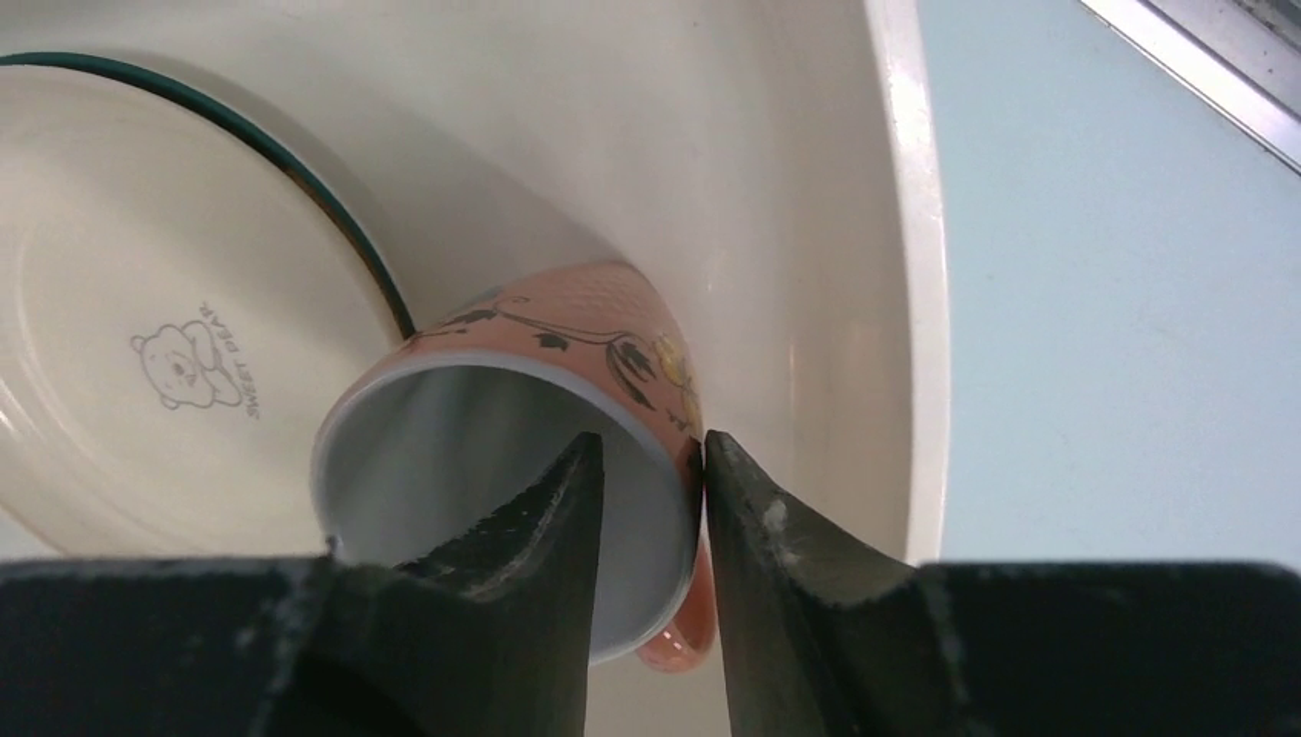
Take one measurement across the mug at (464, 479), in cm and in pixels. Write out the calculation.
Real size ≈ 8.2 cm
Endpoints: (313, 490), (699, 462)
Size in the image = √((699 − 313)² + (490 − 462)²) = 387 px
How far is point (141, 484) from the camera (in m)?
0.28
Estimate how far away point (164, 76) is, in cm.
20.6
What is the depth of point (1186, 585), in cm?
3.4
